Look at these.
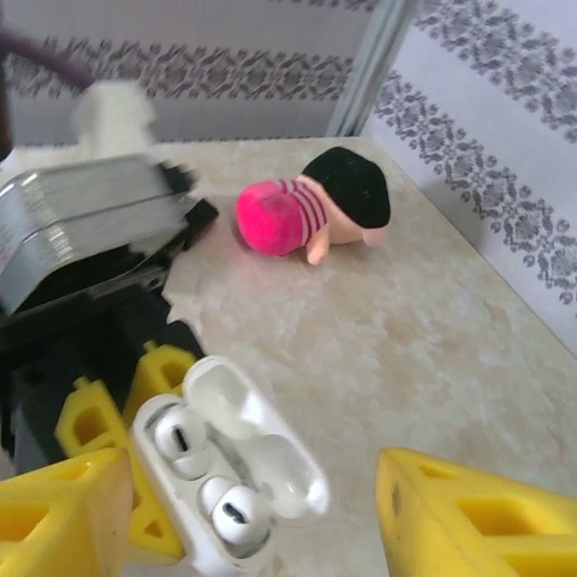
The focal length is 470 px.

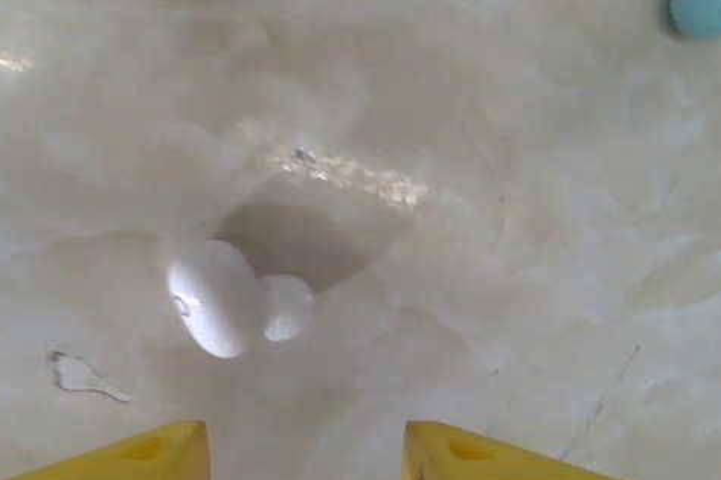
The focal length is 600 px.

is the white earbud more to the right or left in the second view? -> left
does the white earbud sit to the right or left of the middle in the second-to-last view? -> left
